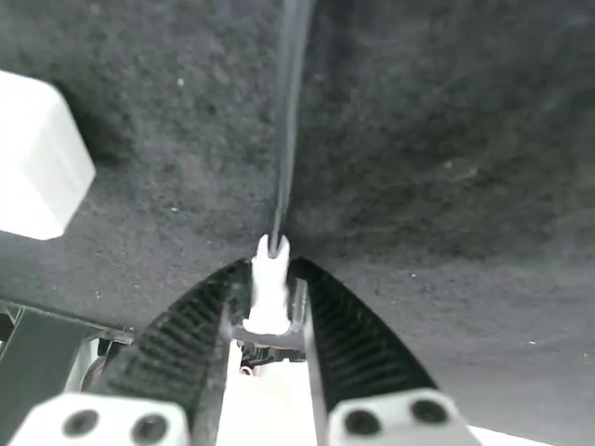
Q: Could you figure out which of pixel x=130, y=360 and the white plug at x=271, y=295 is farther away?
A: white plug at x=271, y=295
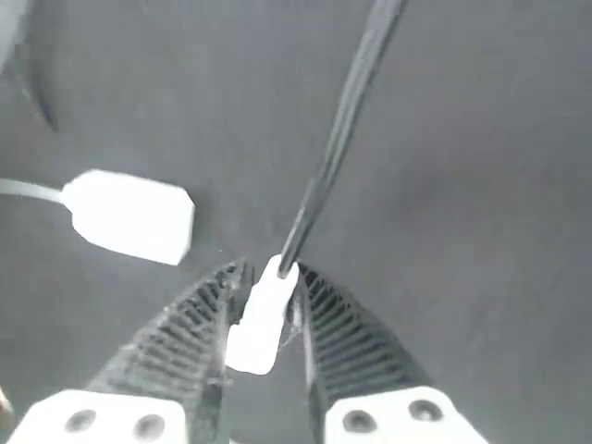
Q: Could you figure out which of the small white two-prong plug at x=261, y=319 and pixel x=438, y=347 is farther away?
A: pixel x=438, y=347
